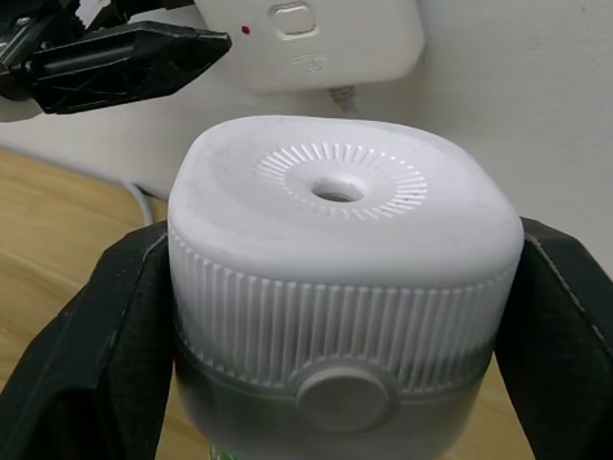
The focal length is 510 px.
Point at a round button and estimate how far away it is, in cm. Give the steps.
Position in the image: (339, 398)
Edge pixels: (296, 399), (388, 399)
Apparent span = 388 − 296 = 92 px
Physical span ≈ 1.3 cm
Depth = focal length × physical span ÷ apparent span = 510 × 1.3 ÷ 92 = 7.2 cm
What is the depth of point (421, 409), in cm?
7.4
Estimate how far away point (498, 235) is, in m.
0.072
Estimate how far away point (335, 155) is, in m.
0.101
